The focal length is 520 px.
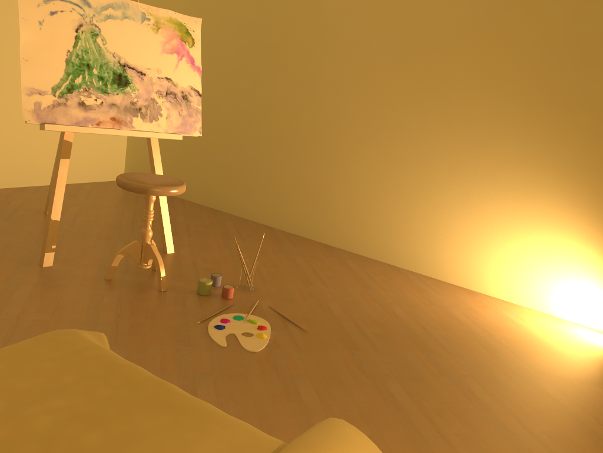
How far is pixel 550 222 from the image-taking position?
130 inches

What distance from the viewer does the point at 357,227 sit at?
13.0 feet

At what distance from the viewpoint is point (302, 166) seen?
414 centimetres

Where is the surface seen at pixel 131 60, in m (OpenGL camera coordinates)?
(-0.95, 0.93, -2.93)

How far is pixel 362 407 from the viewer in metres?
1.97

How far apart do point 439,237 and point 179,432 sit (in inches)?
116

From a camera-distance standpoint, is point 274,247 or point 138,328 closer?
point 138,328

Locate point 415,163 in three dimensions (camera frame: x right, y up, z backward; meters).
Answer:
(0.80, 0.45, -3.69)

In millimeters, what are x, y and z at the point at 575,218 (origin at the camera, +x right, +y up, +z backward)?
(1695, 49, -3237)

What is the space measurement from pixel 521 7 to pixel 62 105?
9.00 feet

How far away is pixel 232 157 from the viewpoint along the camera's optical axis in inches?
176

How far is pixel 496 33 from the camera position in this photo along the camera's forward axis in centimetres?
332

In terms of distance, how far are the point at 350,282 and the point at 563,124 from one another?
163 centimetres

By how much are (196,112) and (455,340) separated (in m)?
2.03

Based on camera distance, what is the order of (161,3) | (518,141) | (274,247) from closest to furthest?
1. (518,141)
2. (274,247)
3. (161,3)

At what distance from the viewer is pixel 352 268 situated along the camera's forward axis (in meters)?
3.64

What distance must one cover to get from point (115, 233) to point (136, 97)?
0.99 m

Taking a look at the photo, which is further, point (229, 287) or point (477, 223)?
point (477, 223)

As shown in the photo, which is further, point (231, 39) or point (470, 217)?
point (231, 39)

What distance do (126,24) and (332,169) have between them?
70.1 inches

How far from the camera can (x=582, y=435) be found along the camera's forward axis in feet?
6.72

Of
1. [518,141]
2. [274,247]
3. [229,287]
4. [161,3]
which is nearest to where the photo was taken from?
[229,287]

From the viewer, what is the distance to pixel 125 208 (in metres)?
4.15
